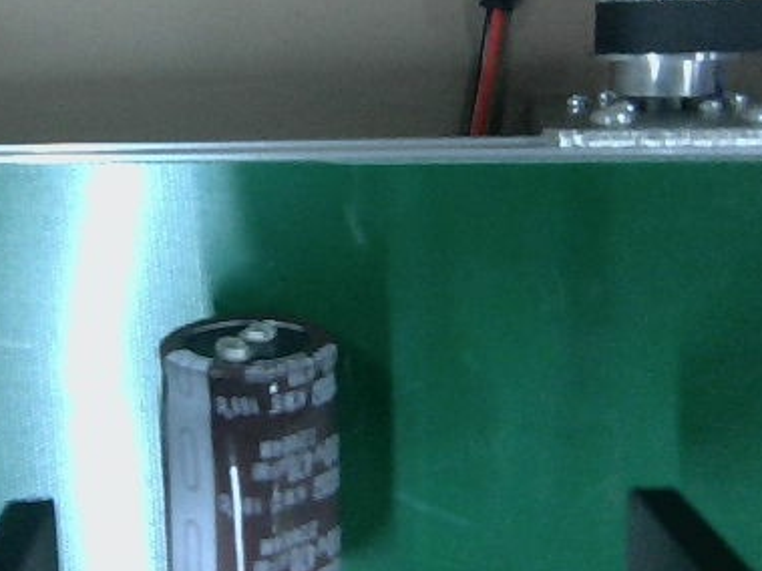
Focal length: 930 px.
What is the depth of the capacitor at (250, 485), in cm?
16.1
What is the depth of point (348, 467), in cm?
17.7
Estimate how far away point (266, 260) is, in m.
0.174
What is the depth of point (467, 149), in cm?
16.3
